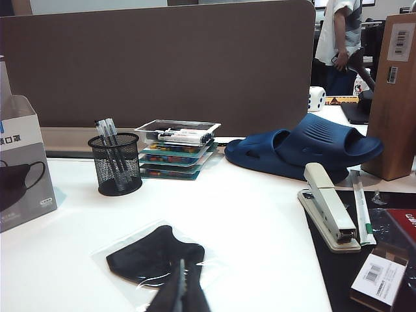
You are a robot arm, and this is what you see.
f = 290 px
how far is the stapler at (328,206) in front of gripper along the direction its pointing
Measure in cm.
24.7cm along the approach axis.

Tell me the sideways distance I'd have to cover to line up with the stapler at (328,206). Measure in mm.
Just about 162mm to the right.

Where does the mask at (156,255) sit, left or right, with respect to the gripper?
Confirmed: left.

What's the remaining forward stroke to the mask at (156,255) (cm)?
19.9cm more.

